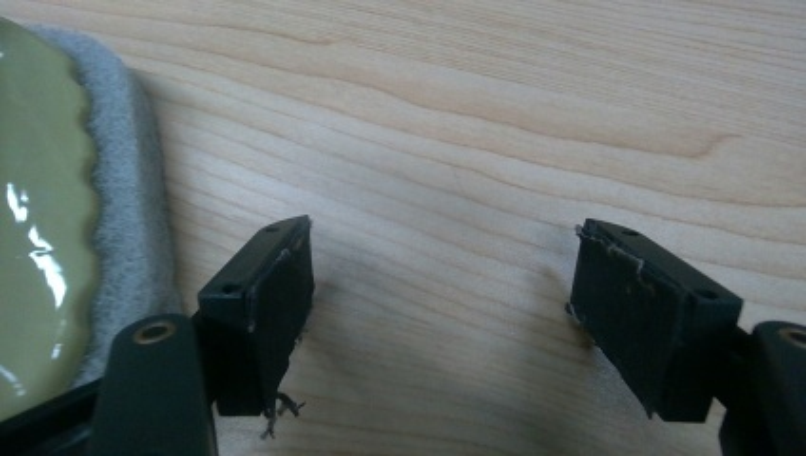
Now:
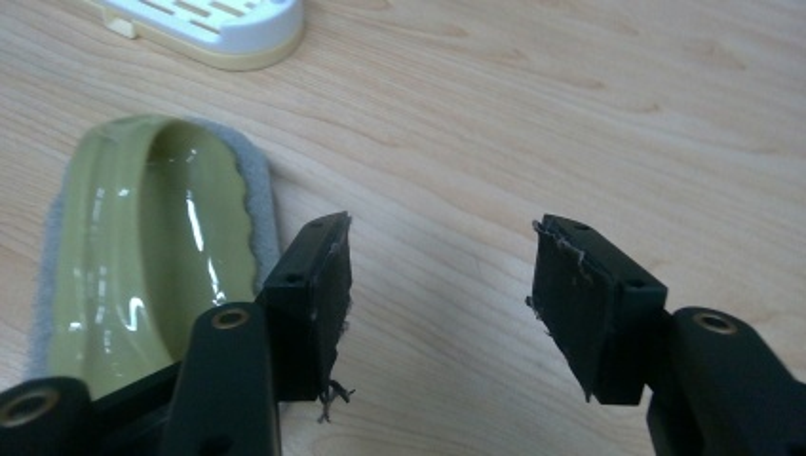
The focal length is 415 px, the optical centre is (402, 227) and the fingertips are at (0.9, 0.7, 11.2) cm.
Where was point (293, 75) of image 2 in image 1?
out of view
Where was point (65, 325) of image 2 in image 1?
out of view
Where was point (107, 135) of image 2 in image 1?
out of view
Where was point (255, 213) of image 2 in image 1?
[103, 134]
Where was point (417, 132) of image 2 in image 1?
[358, 23]
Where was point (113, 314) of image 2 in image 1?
out of view
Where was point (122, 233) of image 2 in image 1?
out of view
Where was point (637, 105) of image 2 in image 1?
out of view
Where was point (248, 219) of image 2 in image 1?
[89, 143]
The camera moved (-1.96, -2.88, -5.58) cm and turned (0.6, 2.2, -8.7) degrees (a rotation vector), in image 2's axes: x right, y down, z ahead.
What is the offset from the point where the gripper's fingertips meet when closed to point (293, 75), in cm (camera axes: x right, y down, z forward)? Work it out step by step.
Same point in image 1: out of view, so can't triangulate
Depth by eye ≈ 21.8 cm
Right of the camera = (x − centre x) × depth / focal length = (293 − 402) × 21.8 / 415 = -5.7 cm
Down from the camera = (y − centre y) × depth / focal length = (75 − 227) × 21.8 / 415 = -8.0 cm
Offset = (right, down, depth) − fingertips = (-5.7, -8.0, 21.8) − (0.9, 0.7, 11.2) = (-6.6, -8.7, 10.6) cm
If I closed now, would that point be between the fingertips? no
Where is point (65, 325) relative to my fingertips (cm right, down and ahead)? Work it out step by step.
Same point in image 1: out of view, so can't triangulate
Depth by eye ≈ 12.1 cm
Right of the camera = (x − centre x) × depth / focal length = (65 − 402) × 12.1 / 415 = -9.8 cm
Down from the camera = (y − centre y) × depth / focal length = (325 − 227) × 12.1 / 415 = 2.9 cm
Offset = (right, down, depth) − fingertips = (-9.8, 2.9, 12.1) − (0.9, 0.7, 11.2) = (-10.7, 2.2, 0.9) cm
If I closed now, would that point be between the fingertips? no
